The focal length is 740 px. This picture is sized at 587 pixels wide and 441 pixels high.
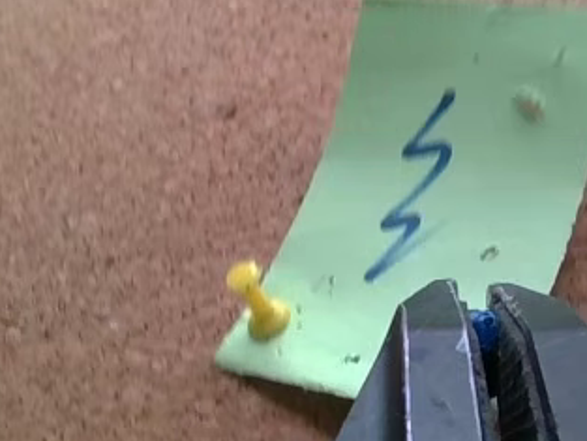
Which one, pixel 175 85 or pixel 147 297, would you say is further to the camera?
pixel 175 85

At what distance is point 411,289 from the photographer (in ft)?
0.394

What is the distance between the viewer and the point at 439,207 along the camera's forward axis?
129 mm

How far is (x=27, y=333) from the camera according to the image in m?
0.143

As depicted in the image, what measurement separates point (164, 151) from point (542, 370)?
0.115 m

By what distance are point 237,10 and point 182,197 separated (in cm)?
6.6

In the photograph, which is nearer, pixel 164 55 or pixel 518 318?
pixel 518 318

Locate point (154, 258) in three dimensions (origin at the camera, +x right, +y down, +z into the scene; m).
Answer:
(-0.026, 0.007, 0.147)

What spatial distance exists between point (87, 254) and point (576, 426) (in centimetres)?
11.2

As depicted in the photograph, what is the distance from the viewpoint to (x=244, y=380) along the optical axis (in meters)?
0.122

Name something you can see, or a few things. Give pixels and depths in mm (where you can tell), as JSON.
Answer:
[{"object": "green note", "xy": [452, 182], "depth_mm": 129}, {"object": "yellow pushpin", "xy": [252, 301], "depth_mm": 122}, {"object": "small blue pushpin", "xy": [482, 327]}]

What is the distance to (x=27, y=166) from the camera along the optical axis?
7.04 inches

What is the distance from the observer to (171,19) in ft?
0.670

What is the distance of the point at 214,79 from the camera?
18.1 centimetres

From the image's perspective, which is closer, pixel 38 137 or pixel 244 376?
pixel 244 376

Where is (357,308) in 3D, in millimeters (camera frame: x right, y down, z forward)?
(11, 15, 123)

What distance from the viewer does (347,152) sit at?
5.52 inches

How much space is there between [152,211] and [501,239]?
7.2cm
